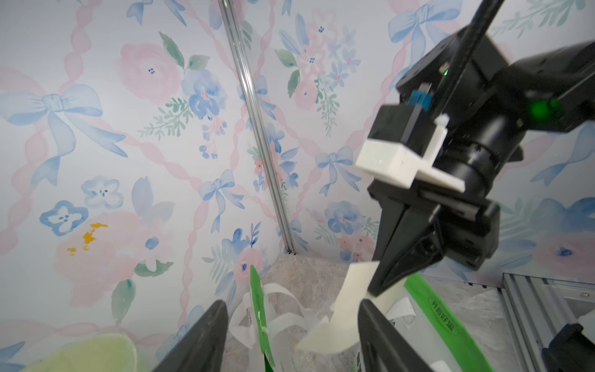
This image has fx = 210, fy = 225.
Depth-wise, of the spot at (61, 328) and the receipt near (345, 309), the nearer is the receipt near (345, 309).
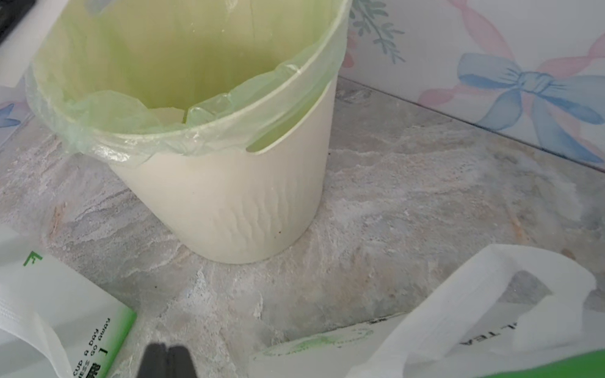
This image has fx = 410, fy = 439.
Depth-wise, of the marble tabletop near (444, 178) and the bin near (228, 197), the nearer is the bin.
